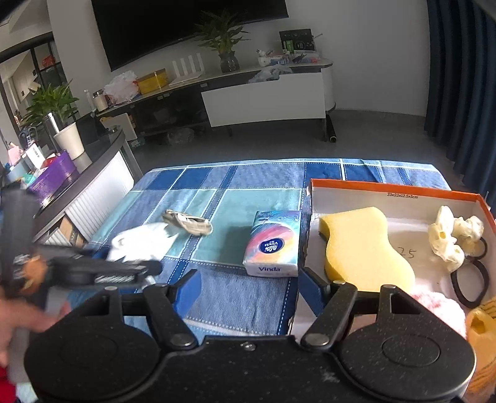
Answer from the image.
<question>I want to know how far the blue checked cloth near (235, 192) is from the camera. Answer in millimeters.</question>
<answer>337</answer>
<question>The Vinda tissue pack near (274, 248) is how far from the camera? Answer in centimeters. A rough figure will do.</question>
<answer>21</answer>
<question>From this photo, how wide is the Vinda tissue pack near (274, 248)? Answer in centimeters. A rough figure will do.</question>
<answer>5</answer>
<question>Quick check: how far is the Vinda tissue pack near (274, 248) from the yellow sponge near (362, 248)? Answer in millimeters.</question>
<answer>81</answer>
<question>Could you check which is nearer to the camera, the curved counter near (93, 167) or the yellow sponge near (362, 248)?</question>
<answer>yellow sponge</answer>
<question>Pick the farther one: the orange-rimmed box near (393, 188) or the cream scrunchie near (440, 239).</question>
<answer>orange-rimmed box</answer>
